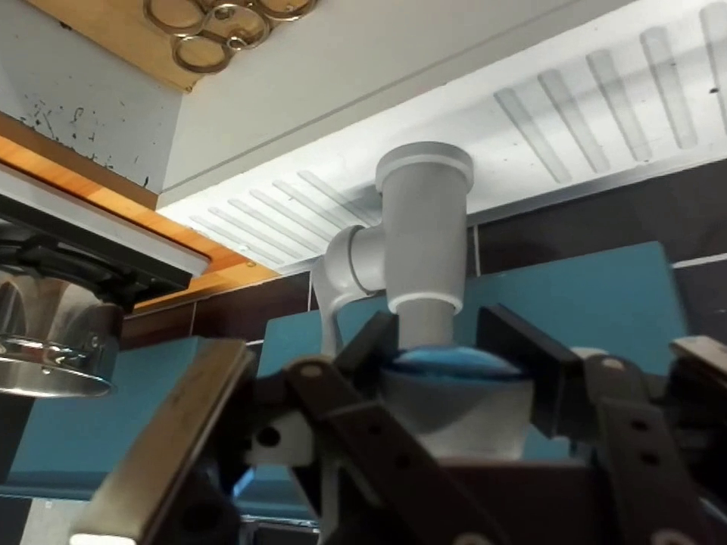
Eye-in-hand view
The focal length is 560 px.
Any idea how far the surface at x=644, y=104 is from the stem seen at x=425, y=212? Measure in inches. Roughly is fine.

That's roughly 4 inches.

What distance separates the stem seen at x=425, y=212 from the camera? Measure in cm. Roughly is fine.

Maybe 26 centimeters.

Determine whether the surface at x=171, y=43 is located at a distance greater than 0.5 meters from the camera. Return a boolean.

False

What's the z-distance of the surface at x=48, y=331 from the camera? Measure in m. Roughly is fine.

Around 0.33 meters.

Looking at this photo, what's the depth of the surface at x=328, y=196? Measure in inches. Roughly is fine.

12 inches.

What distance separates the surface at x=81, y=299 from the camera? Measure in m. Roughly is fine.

0.35 meters, roughly.

